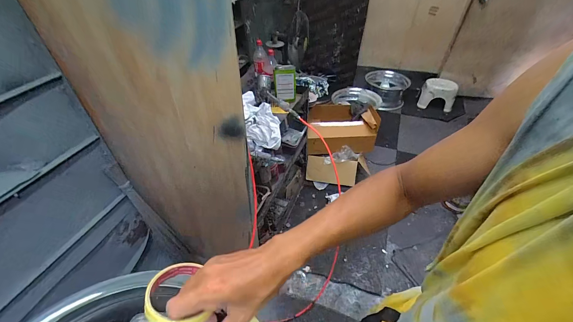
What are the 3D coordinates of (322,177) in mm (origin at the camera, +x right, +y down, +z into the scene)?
(241, 113, 1679)

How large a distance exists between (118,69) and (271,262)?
71.5 cm

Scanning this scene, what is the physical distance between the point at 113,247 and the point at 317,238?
1.269 meters

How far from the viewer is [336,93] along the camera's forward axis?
2.152 meters

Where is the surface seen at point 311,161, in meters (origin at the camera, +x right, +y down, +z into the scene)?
(0.163, 0.006, 1.649)

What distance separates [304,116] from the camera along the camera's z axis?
1458mm

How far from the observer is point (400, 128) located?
7.329 feet

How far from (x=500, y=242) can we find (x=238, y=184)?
2.489ft

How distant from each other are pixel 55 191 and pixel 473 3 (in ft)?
9.190

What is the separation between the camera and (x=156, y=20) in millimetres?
613

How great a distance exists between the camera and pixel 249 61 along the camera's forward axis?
78.44 inches

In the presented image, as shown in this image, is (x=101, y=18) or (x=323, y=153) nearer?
(x=101, y=18)

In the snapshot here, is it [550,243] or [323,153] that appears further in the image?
[323,153]

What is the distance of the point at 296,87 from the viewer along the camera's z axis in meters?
1.286

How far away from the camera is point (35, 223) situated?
93.2cm

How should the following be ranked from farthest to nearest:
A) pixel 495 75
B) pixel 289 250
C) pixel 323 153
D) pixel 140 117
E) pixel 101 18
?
1. pixel 495 75
2. pixel 323 153
3. pixel 140 117
4. pixel 101 18
5. pixel 289 250

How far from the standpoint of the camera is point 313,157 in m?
1.641

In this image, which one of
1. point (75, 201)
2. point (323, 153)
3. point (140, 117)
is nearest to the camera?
point (140, 117)

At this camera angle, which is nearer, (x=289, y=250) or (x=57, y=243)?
(x=289, y=250)

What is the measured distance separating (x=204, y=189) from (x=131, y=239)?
1.960ft

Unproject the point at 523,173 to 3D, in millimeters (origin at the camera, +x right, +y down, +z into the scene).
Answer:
(196, 10, 209)

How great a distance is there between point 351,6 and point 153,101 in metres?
2.257

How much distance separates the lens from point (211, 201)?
1006 millimetres
